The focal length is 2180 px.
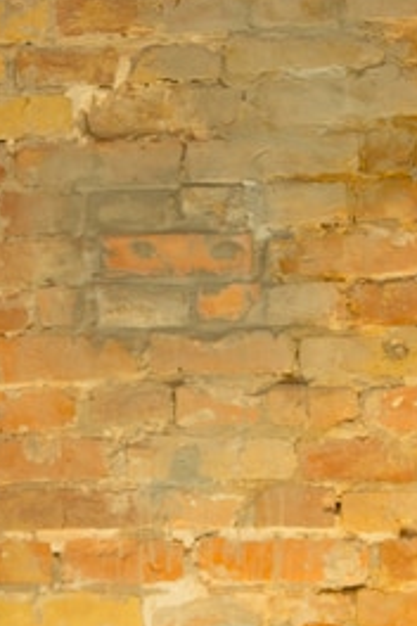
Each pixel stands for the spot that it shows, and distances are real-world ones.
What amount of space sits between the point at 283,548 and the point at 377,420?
0.30 meters

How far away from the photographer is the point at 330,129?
418cm

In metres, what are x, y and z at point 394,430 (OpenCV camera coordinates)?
(0.35, 0.22, 4.17)

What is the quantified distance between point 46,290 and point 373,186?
0.65 m

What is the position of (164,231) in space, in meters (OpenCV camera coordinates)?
(-0.08, -0.16, 4.18)

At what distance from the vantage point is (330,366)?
4171 mm

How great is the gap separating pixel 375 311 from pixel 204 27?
630 millimetres

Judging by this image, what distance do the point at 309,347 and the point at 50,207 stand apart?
562 millimetres

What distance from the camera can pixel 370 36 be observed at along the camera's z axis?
4.19 m

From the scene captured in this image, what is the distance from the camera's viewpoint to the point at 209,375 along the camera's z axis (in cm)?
416

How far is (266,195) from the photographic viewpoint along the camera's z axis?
164 inches

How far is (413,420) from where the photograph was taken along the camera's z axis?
4.17 metres

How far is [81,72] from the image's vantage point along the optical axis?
4.21m

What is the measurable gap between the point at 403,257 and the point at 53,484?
798 millimetres

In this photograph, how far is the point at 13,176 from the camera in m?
4.21

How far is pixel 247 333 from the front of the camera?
4.17 m

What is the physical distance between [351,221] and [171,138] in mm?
378

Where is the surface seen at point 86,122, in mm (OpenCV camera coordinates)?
(-234, -365, 4204)
